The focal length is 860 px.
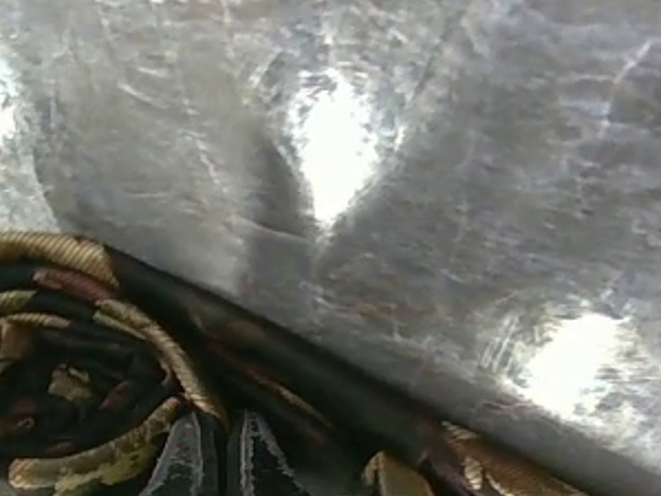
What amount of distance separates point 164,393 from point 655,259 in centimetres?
8.3

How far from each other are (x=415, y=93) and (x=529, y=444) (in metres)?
0.058

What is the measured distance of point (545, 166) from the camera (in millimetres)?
92

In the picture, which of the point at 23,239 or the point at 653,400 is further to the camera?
the point at 23,239

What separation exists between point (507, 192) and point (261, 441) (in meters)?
0.052

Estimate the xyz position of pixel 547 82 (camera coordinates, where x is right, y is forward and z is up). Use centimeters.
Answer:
(2.0, 8.5, 1.5)

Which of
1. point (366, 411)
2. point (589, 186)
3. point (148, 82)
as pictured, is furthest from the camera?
point (366, 411)

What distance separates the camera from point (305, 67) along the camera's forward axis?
0.320 ft

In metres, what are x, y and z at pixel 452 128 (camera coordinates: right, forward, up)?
(0.013, 0.094, 0.012)

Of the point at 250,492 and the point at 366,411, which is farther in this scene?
the point at 366,411

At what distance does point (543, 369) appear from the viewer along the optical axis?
0.113m

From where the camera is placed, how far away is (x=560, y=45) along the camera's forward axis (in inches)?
3.23

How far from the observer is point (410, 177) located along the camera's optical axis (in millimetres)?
101

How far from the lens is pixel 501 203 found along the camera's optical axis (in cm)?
9.8

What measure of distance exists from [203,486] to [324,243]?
0.117 feet

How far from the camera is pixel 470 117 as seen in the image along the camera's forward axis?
9.2cm

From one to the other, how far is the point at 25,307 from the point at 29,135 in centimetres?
3.0

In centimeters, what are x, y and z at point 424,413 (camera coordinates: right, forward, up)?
(1.4, 13.1, -2.5)

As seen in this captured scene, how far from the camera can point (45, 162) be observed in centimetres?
13.5

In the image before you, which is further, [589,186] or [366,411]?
[366,411]

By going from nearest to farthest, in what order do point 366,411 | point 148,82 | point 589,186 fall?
point 589,186
point 148,82
point 366,411

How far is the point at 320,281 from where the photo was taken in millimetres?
123
